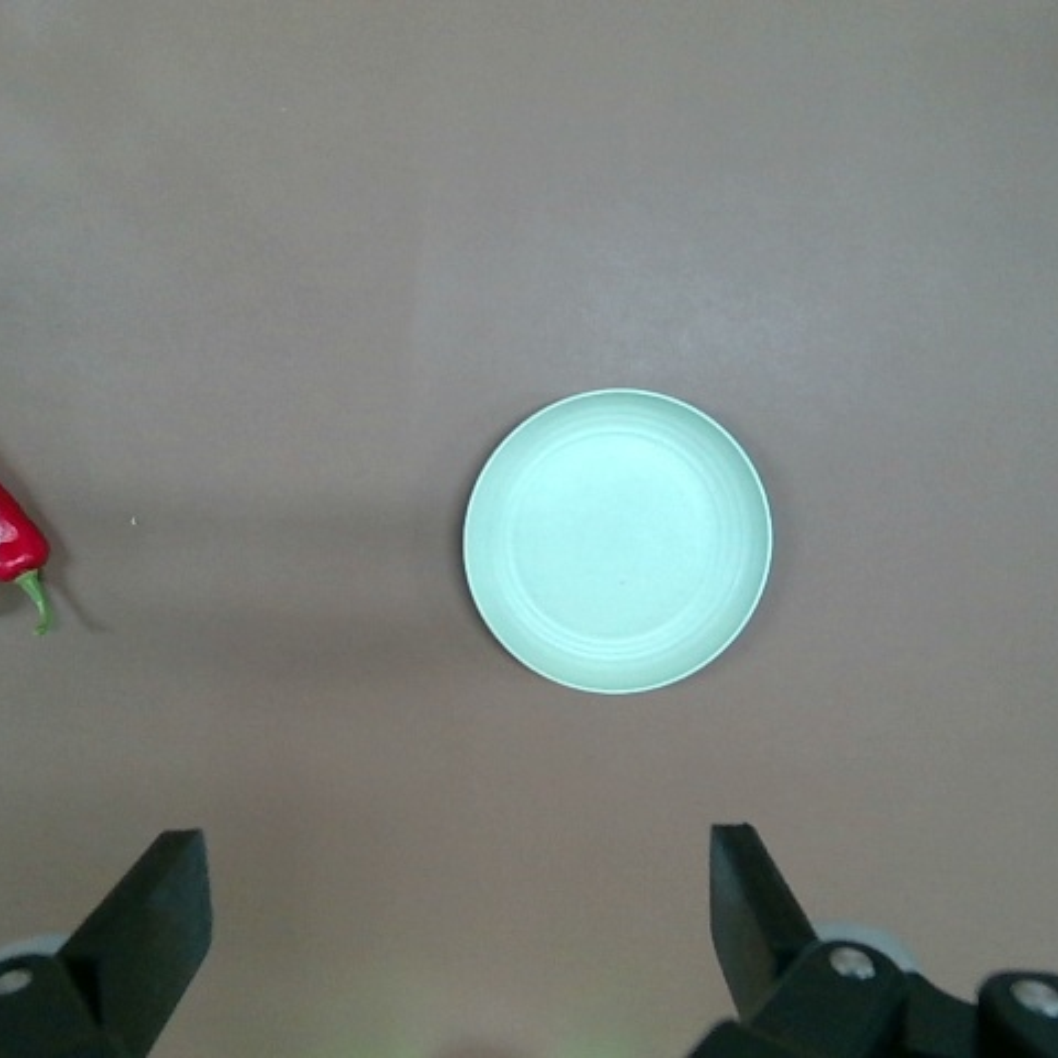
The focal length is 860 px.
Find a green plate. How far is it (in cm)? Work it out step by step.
Location: (616, 530)
Opposite edges: (463, 542), (770, 542)
Apparent size = 770 − 463 = 307 px
Physical size ≈ 22.2 cm
Distance = focal length × physical size ÷ apparent size = 860 × 22.2 ÷ 307 = 62.2 cm
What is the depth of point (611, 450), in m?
0.626
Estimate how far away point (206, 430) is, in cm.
63.4
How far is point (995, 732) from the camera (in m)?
0.658
